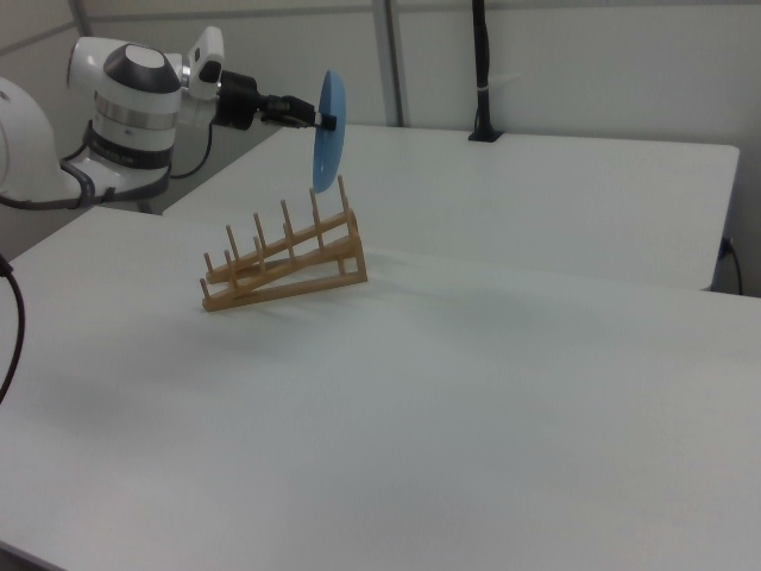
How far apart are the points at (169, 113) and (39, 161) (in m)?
0.212
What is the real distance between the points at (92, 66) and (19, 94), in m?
0.226
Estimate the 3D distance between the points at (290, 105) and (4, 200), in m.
0.394
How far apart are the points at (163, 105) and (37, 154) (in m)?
0.207
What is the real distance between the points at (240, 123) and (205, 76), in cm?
8.6
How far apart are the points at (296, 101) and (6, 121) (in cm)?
42.7
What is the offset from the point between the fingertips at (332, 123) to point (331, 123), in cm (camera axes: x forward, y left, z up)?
-1.7, 0.1, -0.4
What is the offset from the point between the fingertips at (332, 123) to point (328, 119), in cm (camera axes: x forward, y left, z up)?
-1.8, 0.4, 0.1
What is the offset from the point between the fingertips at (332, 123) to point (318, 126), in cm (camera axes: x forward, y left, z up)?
-1.6, 2.0, -0.9
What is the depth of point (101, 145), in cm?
87.3
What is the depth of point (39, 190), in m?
0.735
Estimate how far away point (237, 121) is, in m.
0.999
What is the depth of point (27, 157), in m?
0.675
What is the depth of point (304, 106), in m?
1.014
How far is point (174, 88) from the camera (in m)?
0.871
